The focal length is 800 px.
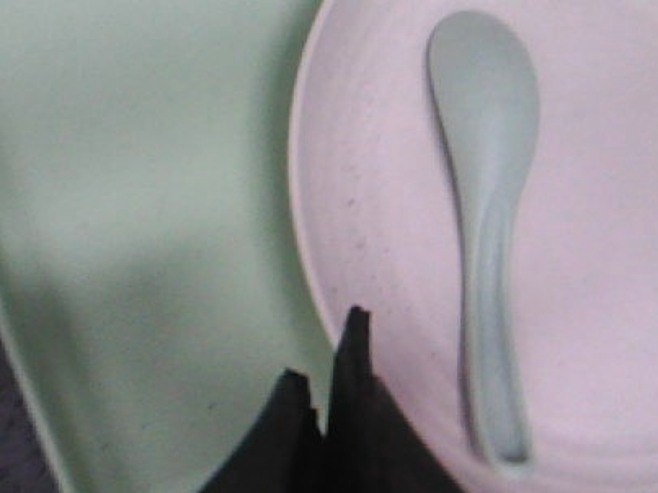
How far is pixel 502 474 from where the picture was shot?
231 mm

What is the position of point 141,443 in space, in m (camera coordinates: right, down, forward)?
(-0.050, 0.052, 0.215)

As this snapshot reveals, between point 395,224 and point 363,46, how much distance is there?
0.053m

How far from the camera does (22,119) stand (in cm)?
21.9

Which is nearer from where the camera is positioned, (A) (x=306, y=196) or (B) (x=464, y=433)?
(A) (x=306, y=196)

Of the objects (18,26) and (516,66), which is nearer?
(18,26)

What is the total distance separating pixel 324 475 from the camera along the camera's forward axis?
0.115 meters

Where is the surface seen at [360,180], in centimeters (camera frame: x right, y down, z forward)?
(0.9, -2.0, 23.7)

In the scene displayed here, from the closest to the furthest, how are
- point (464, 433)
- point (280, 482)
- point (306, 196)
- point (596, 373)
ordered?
point (280, 482) < point (306, 196) < point (464, 433) < point (596, 373)

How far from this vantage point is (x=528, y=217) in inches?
10.11

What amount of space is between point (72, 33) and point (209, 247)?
0.233ft

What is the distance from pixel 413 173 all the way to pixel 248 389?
0.081m

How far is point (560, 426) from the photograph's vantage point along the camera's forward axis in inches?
9.84

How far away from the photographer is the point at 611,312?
0.261 meters

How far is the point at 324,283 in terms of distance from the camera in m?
0.207

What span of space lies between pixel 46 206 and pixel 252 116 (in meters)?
0.064

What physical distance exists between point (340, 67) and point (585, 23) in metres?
0.101

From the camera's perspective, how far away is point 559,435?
0.250 metres

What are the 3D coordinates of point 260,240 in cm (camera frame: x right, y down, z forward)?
(-2.0, -0.2, 23.3)

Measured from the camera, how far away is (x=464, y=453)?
0.228m

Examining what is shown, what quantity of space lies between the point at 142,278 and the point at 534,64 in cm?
14.6

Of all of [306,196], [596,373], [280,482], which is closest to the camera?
[280,482]

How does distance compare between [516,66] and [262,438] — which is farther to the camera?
[516,66]
